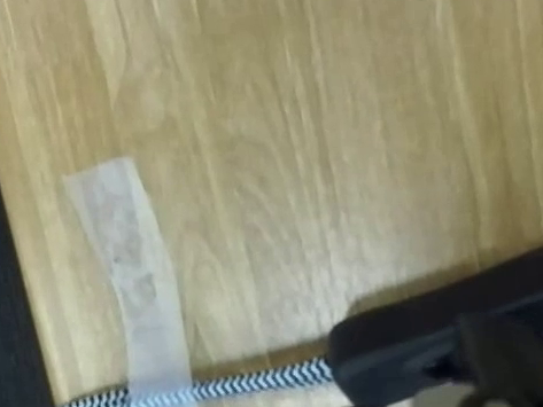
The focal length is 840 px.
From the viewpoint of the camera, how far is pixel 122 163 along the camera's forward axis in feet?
0.684

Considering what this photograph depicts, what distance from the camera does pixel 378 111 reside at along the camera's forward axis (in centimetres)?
18.6

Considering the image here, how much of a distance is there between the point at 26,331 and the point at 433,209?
98.8 centimetres

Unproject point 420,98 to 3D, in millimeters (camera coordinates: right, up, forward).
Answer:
(32, 23, 182)

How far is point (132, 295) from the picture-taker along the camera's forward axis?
0.702 feet

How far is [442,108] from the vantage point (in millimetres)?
181

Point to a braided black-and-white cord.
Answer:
[264,380]

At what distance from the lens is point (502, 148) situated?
0.584ft

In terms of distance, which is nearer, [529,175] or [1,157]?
[529,175]

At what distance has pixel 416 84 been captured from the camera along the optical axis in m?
0.182

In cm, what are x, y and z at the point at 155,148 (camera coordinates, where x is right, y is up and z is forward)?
(-2.7, 1.3, 20.5)

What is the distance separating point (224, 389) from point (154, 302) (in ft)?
0.094

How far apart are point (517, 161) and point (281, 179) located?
53 millimetres

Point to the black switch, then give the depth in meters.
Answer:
[408,325], 0.172 meters

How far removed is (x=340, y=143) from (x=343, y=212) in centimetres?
1.6

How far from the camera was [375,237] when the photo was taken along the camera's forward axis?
0.191 metres

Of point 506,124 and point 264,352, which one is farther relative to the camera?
point 264,352

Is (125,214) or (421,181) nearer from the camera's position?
(421,181)

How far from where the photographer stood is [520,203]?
179 mm
